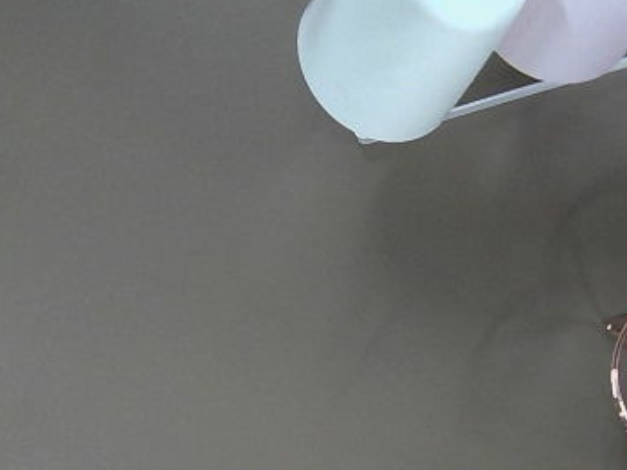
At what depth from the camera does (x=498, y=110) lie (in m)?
0.433

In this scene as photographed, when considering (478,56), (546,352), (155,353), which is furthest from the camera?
(155,353)

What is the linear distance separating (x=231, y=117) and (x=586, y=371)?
0.739ft

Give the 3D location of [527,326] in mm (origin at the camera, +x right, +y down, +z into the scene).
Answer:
(108, 46, 413)

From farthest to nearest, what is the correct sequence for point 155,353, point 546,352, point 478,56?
point 155,353 > point 546,352 > point 478,56

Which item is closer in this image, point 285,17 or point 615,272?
point 615,272

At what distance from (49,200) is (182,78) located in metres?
0.095

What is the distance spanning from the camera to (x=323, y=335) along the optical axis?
0.428 meters

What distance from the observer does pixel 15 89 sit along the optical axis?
473mm

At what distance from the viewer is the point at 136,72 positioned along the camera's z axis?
46.4 cm

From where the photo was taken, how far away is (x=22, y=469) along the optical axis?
440 mm

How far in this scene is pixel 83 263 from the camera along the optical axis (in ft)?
1.484

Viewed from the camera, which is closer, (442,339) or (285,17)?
(442,339)

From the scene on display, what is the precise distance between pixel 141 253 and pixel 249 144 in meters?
0.080

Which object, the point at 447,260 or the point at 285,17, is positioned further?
the point at 285,17

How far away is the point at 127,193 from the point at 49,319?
7.7cm

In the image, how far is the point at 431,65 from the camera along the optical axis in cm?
28.6

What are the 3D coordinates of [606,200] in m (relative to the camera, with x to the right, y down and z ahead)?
(0.148, -0.018, 0.417)

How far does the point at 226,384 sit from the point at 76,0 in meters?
0.221

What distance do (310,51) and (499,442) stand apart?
0.215 m

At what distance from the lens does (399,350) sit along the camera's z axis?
0.421 meters

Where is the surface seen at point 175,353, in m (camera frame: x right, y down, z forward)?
(-0.071, 0.062, 0.438)

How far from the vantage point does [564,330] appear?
0.410m
